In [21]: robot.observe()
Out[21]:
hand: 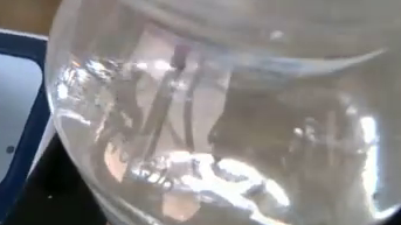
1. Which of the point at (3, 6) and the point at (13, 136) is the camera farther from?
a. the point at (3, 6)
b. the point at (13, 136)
a. the point at (3, 6)
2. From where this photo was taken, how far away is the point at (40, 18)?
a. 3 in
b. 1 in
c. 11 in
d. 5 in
c. 11 in
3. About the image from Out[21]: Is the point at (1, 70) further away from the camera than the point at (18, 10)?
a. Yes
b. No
b. No
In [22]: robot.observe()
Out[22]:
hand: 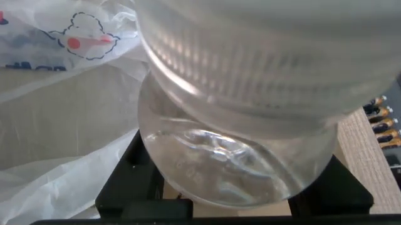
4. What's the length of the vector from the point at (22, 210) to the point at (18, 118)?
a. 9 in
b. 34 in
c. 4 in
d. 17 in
c. 4 in
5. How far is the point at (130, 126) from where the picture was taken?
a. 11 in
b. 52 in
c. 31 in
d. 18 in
a. 11 in
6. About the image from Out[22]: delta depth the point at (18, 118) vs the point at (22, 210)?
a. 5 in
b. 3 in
b. 3 in
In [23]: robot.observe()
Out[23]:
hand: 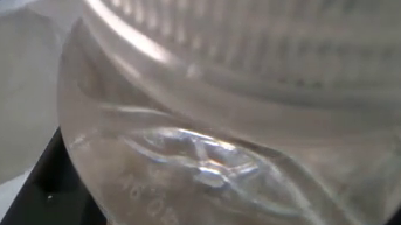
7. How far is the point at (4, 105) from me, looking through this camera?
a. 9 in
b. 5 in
a. 9 in
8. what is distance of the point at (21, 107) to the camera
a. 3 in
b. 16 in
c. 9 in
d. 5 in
c. 9 in
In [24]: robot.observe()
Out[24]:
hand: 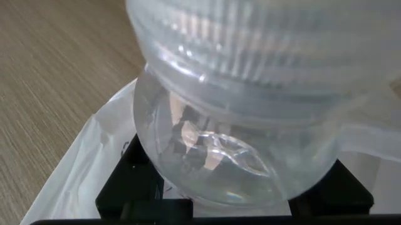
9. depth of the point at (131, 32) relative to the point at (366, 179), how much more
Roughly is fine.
3 in
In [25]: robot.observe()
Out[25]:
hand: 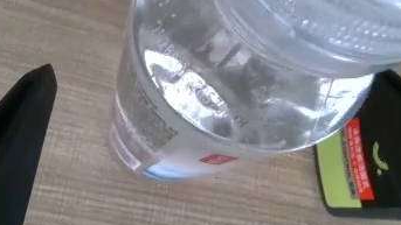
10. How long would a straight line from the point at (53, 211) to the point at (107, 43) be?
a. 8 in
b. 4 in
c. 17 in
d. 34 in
b. 4 in
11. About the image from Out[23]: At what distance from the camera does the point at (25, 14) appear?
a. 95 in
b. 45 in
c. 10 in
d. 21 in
c. 10 in
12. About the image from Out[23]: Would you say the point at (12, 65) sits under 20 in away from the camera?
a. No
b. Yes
b. Yes
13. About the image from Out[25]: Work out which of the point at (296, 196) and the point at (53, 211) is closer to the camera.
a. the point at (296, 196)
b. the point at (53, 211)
b. the point at (53, 211)
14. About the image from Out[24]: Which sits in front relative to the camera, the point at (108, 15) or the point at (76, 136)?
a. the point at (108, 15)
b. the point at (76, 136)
b. the point at (76, 136)
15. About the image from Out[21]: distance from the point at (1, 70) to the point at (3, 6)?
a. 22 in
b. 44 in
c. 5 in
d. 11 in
c. 5 in
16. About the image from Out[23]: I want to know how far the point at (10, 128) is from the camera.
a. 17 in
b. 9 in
b. 9 in
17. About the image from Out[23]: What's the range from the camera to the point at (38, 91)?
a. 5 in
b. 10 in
b. 10 in
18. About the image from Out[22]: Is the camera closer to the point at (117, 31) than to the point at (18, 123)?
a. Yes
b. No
b. No
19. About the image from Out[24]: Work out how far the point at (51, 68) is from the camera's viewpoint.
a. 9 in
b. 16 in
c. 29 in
a. 9 in
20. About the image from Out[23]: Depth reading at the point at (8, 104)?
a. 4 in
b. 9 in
b. 9 in
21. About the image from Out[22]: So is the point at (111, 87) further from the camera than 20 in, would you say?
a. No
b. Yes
a. No
